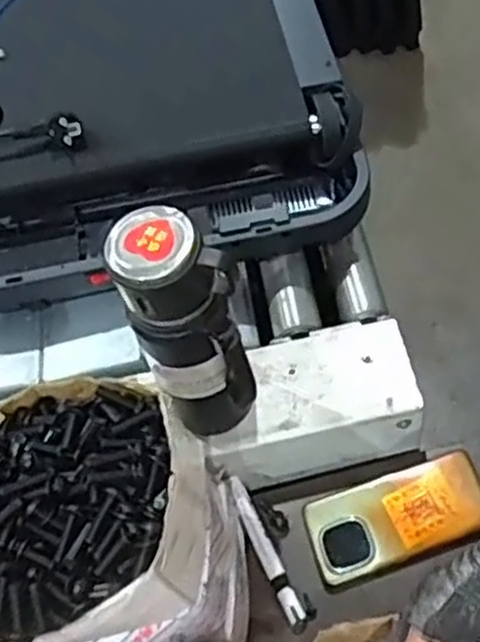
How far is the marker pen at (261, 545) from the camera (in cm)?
65.6
